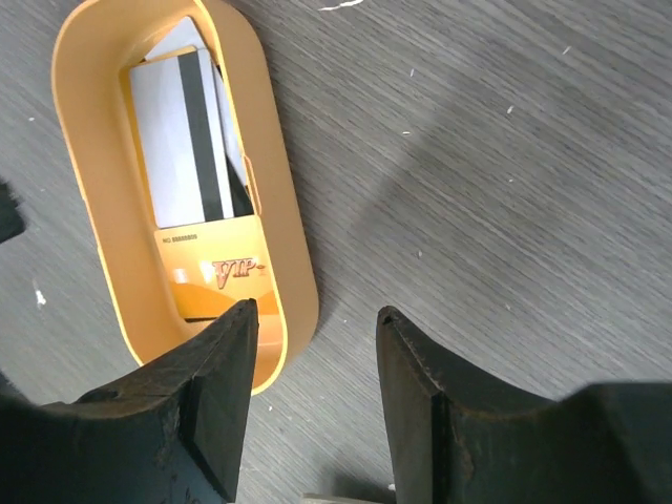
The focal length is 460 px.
Measure how much further back the surface at <57, 312> is relative to the surface at <293, 374>. Answer in millimetres. Digits only. Answer: 69
Out of the surface at <437, 180> and the surface at <186, 400>, which one is the farther away? Answer: surface at <437, 180>
Could you figure out which of the surface at <589, 158> and the surface at <8, 301> is farther away? Answer: surface at <8, 301>
Give me the depth of the surface at <399, 223>. Answer in millimetres. Digits only. Answer: 210
